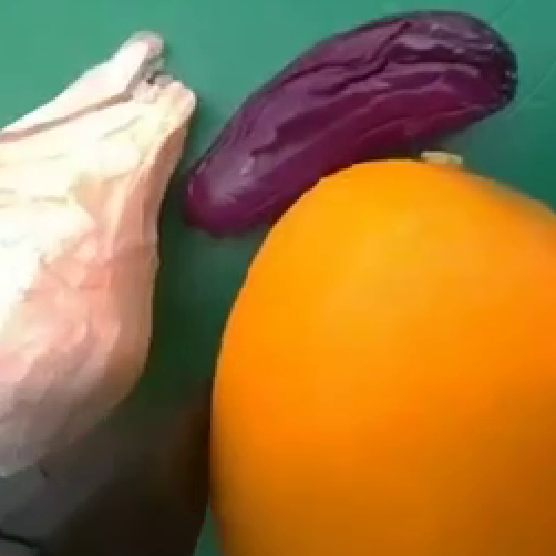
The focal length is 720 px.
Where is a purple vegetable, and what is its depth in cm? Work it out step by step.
Position in the image: (393, 83)
Endpoints: (187, 183), (497, 35)
Size in the image = √((497 − 187)² + (183 − 35)²) = 344 px
Actual size ≈ 5.5 cm
Distance from the camera = focal length × actual size ÷ size in the image = 720 × 5.5 ÷ 344 = 11.5 cm
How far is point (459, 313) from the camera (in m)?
0.082
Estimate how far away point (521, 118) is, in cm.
13.2
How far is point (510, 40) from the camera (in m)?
0.130
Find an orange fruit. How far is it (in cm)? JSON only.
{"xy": [419, 446], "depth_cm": 8.0}
